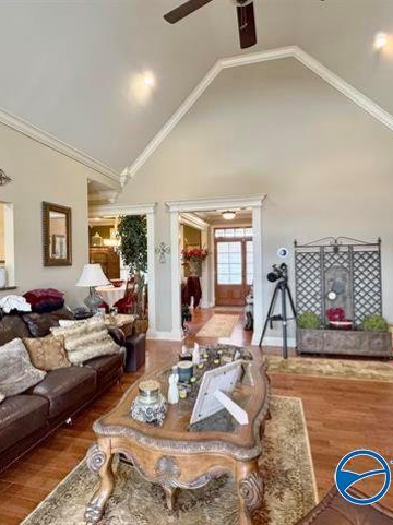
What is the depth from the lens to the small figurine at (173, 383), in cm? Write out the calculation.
Edge pixels: (173, 368), (173, 404)
Physical size across the view ≈ 22.5 cm
Size in pixels = 404 − 368 = 36 px
Focal length ≈ 290 px
Depth = focal length × physical size ÷ size in pixels = 290 × 22.5 ÷ 36 = 181.2 cm
